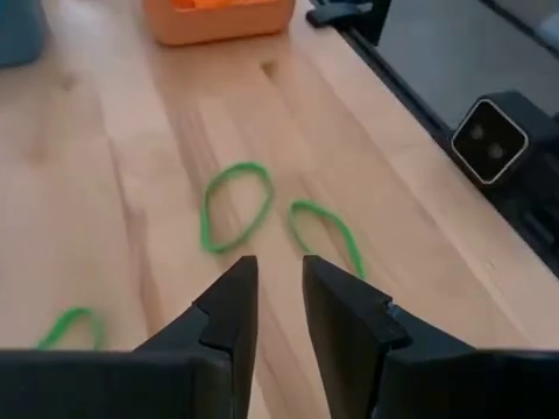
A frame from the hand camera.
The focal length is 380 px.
Compared with the jaws, is the blue basket at (6, 45) on the left or the right?
left

I want to point straight at the blue basket at (6, 45). In my camera view, up or down?
up

